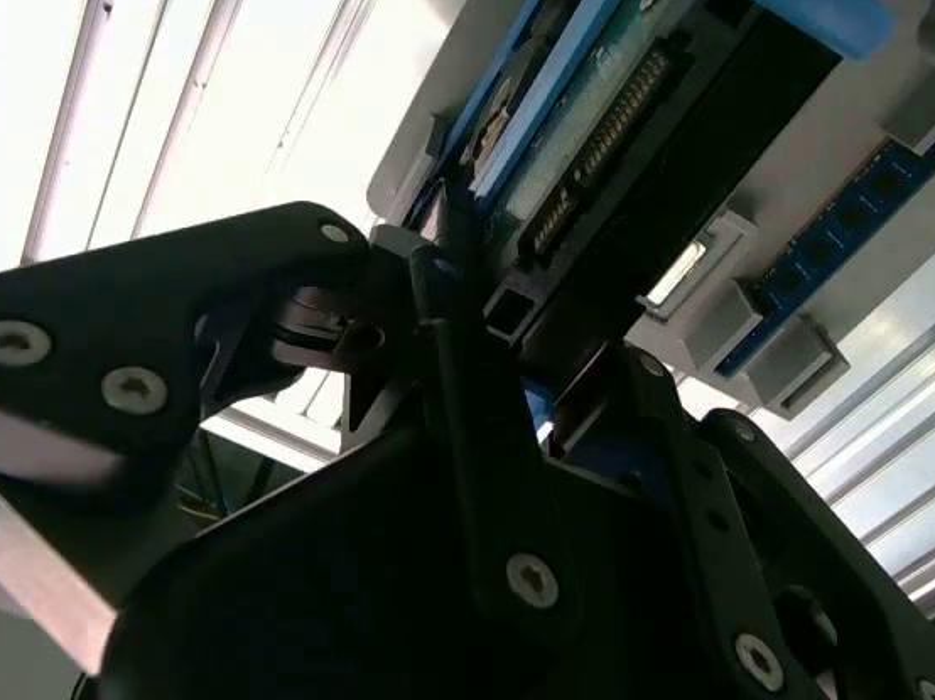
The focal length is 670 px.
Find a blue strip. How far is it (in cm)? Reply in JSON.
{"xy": [895, 172], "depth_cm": 23.8}
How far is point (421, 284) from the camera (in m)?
0.11
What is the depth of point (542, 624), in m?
0.06
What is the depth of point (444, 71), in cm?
24.0
